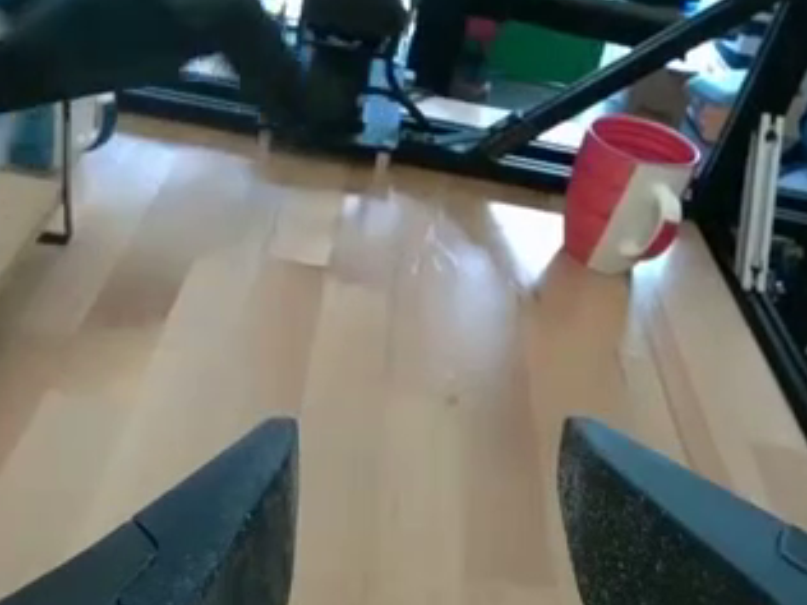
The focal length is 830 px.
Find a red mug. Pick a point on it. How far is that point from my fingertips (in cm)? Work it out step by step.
Where the fingertips would meet: pixel (426, 449), depth ~ 11.0 cm
Red mug: pixel (639, 156), depth ~ 59.9 cm
Ahead = object depth - fingertip depth = 59.9 - 11.0 = 48.9 cm
Right of the fingertips ~ 20.0 cm
Down from the fingertips ~ -12.6 cm
Total distance = sqrt(ahead**2 + right**2 + down**2) = sqrt(48.9**2 + 20.0**2 + (-12.6)**2) = 54.3 cm
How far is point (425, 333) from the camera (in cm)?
56.3
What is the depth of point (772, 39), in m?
0.677
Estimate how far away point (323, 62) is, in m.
0.719
